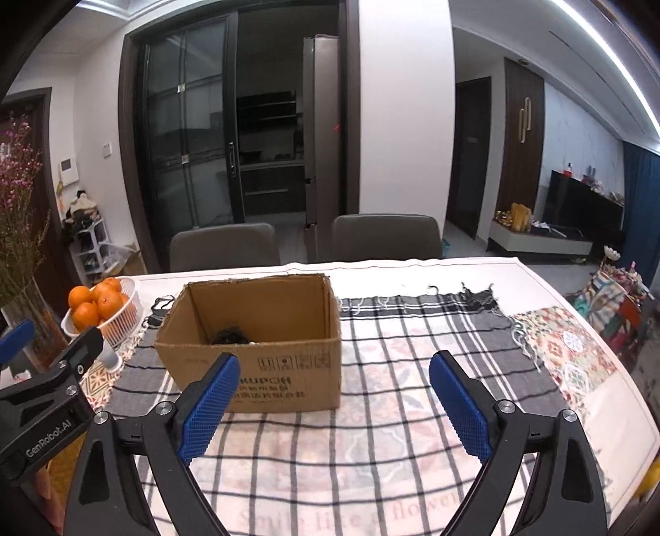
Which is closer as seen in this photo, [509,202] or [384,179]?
[384,179]

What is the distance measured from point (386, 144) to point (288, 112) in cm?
227.2

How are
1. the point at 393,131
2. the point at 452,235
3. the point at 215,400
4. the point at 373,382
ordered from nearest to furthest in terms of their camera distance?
the point at 215,400 < the point at 373,382 < the point at 393,131 < the point at 452,235

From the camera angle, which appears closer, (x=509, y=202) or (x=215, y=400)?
(x=215, y=400)

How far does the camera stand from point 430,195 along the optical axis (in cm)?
146.1

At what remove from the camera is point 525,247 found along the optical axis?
6.862 ft

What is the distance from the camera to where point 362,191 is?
1421 mm

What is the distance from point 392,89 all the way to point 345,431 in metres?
1.54

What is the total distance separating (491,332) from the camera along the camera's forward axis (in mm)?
466

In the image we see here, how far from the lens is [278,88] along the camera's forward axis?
2.51m

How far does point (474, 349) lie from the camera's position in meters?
0.43

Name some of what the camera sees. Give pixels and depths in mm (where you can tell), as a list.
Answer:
- cardboard box [252,342]
- plaid cloth [413,371]: 400 mm

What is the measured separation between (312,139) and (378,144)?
44.4cm

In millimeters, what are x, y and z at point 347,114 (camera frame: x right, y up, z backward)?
(73, 949, -1191)

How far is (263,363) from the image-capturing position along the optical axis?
0.876ft

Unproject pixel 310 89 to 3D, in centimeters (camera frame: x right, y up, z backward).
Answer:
(-14.9, 122.4, -125.1)

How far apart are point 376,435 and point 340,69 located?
1.74 m

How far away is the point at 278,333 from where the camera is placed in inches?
16.95
